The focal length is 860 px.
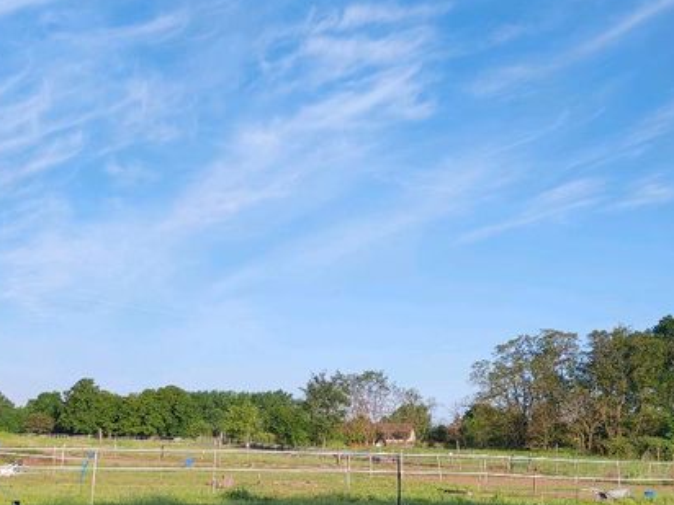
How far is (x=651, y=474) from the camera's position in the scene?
3880cm

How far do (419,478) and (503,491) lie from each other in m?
7.16

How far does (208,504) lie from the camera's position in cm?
1590

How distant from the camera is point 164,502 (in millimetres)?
15961

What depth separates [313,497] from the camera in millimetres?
18827

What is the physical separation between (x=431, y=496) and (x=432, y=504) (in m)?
3.64

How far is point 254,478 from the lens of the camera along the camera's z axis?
30.0 m

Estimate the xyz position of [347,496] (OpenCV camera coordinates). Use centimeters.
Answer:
(24, 573, 1959)

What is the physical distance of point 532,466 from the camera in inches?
1507

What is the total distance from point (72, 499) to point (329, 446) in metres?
45.5

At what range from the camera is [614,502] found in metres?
19.4

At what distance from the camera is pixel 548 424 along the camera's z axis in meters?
70.5

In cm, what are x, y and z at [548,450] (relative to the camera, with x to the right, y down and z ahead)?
(1625, 1547, 6592)

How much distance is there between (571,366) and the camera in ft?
239

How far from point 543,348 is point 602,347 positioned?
5.04 meters

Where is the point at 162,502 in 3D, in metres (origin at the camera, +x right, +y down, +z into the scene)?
(-3.35, 4.84, 15.94)
